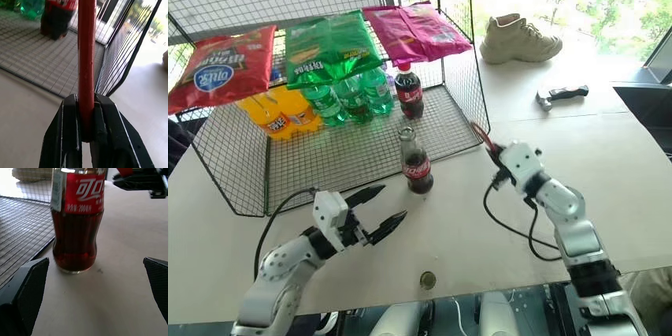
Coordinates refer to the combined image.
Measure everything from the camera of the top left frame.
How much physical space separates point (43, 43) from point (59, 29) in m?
0.041

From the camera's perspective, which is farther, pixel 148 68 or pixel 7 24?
pixel 148 68

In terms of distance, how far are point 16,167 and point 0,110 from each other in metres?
0.060

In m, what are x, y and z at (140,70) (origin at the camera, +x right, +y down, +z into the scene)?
(0.141, -0.034, 0.410)

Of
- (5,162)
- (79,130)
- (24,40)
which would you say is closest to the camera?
(79,130)

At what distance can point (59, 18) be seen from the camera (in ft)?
0.908

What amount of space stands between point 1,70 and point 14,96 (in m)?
0.045

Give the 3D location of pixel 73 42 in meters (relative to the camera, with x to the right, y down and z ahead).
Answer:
(-0.025, -0.097, 0.365)

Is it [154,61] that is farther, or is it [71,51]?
[154,61]

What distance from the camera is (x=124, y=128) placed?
66mm

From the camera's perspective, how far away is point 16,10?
0.333 metres

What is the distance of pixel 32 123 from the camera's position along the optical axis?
6.17 inches

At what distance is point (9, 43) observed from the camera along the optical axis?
249 mm

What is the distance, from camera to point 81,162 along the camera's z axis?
0.199ft

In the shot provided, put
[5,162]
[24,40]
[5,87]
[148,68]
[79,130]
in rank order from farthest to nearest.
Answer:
[148,68] > [24,40] > [5,87] > [5,162] > [79,130]

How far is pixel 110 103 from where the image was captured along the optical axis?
0.255 ft

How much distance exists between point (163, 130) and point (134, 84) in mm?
110

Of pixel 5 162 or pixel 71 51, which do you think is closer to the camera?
pixel 5 162

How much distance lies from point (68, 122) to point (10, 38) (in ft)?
0.814

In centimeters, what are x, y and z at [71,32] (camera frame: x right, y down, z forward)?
(-3.2, -13.3, 40.0)

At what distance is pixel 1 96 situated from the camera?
164mm

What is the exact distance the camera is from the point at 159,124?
0.850ft

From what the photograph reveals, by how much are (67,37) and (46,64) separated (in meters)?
0.144
